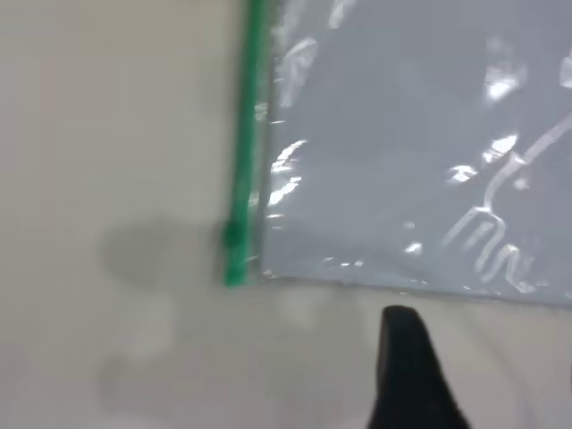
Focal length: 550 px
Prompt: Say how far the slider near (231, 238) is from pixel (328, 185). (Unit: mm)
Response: Straight line: 57 mm.

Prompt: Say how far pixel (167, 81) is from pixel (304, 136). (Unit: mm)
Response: Straight line: 73 mm.

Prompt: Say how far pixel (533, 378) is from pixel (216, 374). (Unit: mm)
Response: Straight line: 172 mm.

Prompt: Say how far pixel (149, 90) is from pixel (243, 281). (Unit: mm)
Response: Straight line: 106 mm.

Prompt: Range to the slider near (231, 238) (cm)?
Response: 27.7 cm from the camera.

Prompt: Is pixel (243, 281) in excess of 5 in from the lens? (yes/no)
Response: yes

